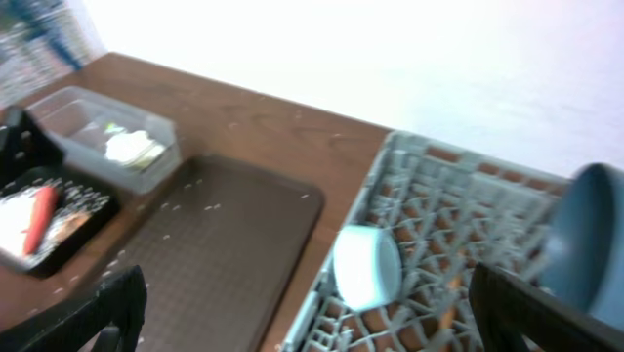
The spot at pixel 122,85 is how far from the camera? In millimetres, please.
874 millimetres
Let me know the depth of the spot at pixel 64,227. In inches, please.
21.0 inches
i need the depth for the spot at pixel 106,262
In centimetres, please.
51.4 centimetres
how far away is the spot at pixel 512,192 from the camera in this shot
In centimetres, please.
56.0 centimetres
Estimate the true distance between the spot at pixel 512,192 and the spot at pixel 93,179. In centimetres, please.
80.2 centimetres
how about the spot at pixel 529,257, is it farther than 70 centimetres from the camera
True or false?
false
